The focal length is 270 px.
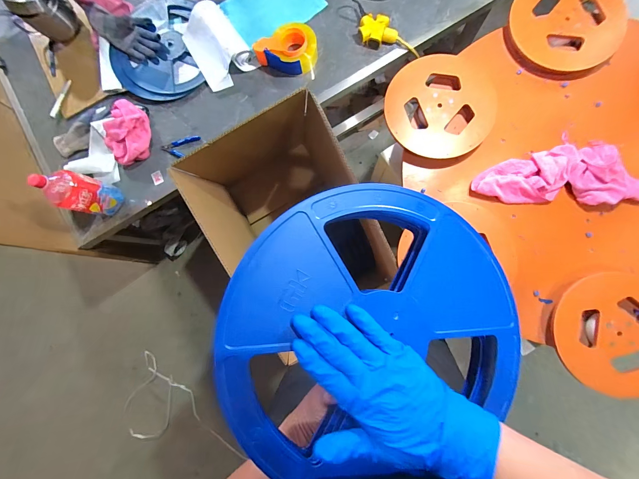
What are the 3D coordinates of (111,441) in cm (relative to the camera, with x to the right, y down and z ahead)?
(-97.4, 94.6, 128.0)

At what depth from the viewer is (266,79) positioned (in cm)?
84.8

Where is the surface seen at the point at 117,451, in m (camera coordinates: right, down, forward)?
(-0.932, 0.979, 1.261)

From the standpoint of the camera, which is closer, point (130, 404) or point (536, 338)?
point (536, 338)

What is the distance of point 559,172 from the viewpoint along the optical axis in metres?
0.69

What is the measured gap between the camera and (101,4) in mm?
813

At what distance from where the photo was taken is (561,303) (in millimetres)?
660

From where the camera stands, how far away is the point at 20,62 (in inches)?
35.81

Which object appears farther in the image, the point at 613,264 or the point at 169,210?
the point at 169,210

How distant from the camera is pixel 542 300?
0.68 m

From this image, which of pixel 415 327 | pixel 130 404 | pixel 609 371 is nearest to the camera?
pixel 415 327

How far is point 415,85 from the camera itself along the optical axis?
71.4 centimetres

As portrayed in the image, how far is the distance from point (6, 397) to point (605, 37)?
2562mm

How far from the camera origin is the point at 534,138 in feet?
2.35

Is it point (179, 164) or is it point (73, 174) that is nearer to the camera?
point (179, 164)

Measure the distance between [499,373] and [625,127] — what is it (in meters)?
0.83

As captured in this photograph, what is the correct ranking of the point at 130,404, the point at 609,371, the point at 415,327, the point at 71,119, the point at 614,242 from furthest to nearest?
the point at 130,404 → the point at 71,119 → the point at 614,242 → the point at 609,371 → the point at 415,327

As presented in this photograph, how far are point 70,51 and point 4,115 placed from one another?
11.17 inches

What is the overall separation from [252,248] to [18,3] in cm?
111.2

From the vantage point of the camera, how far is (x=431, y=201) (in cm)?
30.8

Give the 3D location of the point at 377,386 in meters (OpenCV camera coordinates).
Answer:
(0.050, 0.128, 0.237)

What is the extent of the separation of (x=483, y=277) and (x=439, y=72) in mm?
639

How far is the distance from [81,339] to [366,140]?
1.65 m
